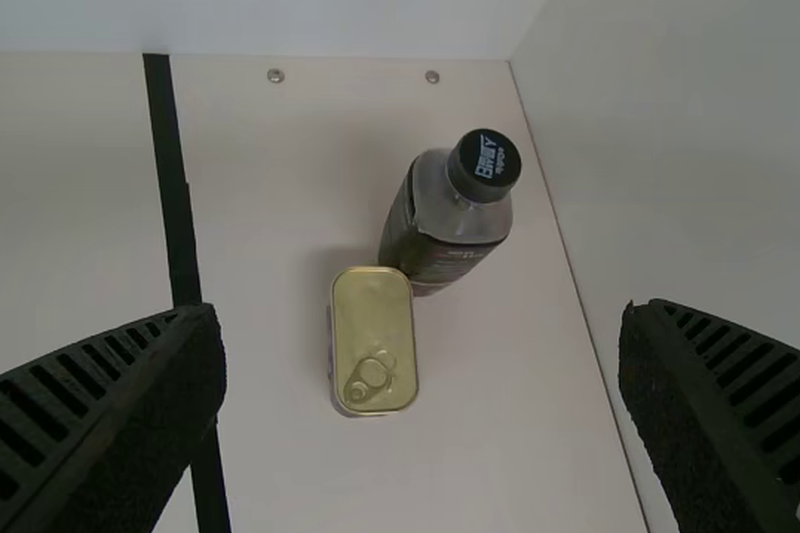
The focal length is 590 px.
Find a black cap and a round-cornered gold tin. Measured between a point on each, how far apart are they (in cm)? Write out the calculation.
Black cap: pixel (484, 164), depth ≈ 32.5 cm
Round-cornered gold tin: pixel (371, 312), depth ≈ 39.8 cm
Offset across the image ≈ 11.4 cm
Depth offset = 39.8 − 32.5 = 7.3 cm
Distance = √(offset across the image² + depth offset²) = √(11.4² + 7.3²) = 13.5 cm
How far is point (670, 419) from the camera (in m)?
0.090
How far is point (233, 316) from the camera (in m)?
0.411
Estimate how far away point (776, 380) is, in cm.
8.3
